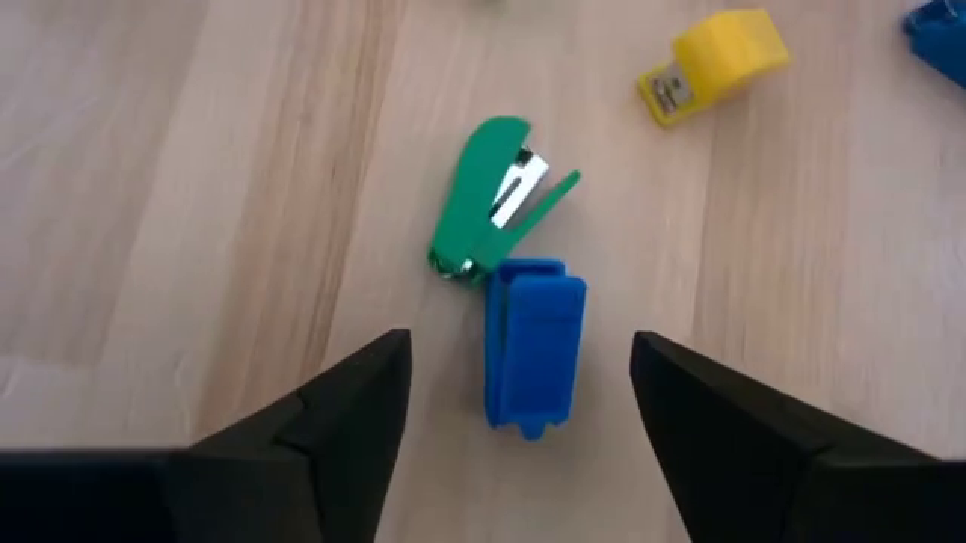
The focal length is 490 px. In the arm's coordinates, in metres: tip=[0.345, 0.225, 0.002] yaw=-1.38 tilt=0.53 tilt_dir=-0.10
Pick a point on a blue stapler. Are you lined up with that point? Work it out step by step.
Blue stapler: at (535, 296)
Spot straight below the gripper: (530, 355)
Gap right in the picture ≈ -0.001 m
Gap up in the picture ≈ 0.012 m
Picture right, in the arm's axes = (cos(yaw), sin(yaw)) = (cos(-1.38), sin(-1.38)) = (0.190, -0.982)
Picture up, in the arm's axes = (-sin(yaw), cos(yaw)) = (0.982, 0.190)
Move = gap right × picture right + gap up × picture up = -0.001 × (0.190, -0.982) + 0.012 × (0.982, 0.190) = (0.012, 0.003) m
Target = tip + move = (0.345, 0.225) + (0.012, 0.003) = (0.357, 0.228) m
Distance to move = √(0.012² + 0.003²) = 0.012 m
Lined up (within 0.02 m)? 0.012 < 0.02, so yes
